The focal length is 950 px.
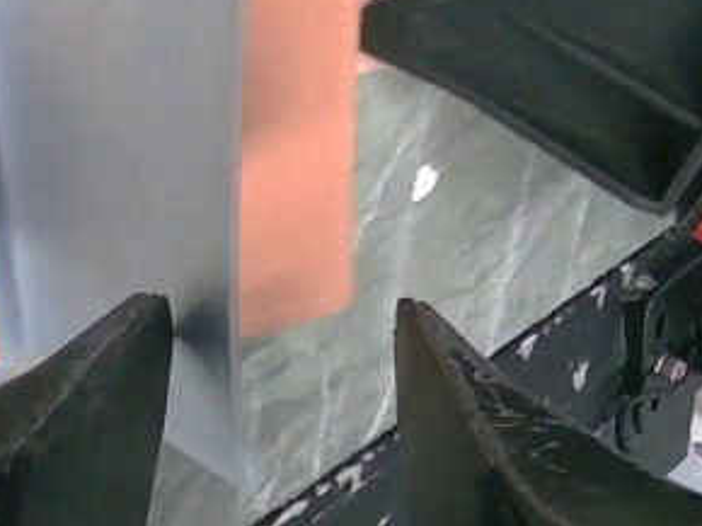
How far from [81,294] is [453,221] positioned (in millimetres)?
138

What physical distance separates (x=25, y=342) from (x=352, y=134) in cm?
7.9

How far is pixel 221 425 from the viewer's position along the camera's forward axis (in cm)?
16.2

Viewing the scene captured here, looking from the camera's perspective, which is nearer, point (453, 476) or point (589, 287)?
point (453, 476)

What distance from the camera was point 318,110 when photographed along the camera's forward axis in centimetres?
19.4

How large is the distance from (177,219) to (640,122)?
0.107 meters

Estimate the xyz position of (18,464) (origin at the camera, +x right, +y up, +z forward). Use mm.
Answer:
(-29, -18, 84)

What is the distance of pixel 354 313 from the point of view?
0.263 m

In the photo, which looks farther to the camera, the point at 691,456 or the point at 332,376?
the point at 691,456

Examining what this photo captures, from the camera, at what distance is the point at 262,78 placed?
18.3 centimetres

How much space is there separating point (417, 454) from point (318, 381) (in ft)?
0.432

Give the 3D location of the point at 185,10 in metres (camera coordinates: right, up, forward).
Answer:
(-0.025, 0.038, 0.139)

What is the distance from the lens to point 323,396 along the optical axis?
10.43 inches

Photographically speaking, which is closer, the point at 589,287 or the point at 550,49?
the point at 550,49

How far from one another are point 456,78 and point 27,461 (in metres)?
0.155

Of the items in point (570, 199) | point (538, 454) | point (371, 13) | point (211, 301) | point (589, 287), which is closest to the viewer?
point (538, 454)

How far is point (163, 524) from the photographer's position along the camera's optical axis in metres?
0.239

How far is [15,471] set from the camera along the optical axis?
0.271 feet

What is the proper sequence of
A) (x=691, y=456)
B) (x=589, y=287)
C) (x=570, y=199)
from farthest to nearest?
(x=691, y=456), (x=589, y=287), (x=570, y=199)

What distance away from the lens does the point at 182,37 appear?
14.0 centimetres

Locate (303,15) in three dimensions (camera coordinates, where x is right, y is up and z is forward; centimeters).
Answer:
(-0.9, 4.9, 18.4)

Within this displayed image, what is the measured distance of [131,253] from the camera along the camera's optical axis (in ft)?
0.513

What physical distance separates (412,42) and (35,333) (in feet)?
0.343
